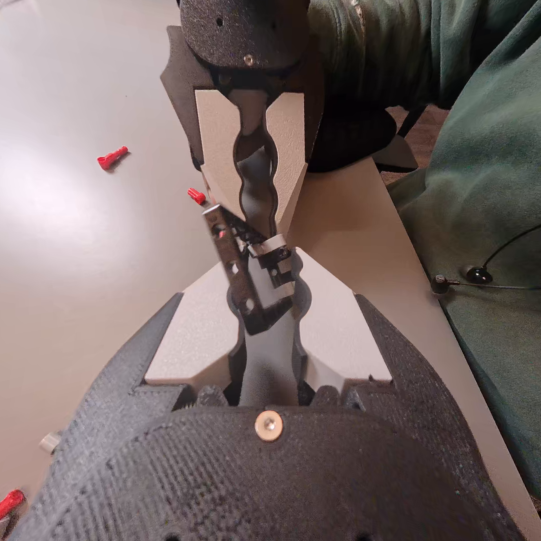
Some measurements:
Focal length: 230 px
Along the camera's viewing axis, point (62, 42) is 11.2 in out.
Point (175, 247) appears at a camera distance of 7.4 in.
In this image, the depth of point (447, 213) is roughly 8.3 in.
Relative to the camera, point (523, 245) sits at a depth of 6.0 in.
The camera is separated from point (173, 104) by 5.2 in.
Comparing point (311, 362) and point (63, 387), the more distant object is point (63, 387).
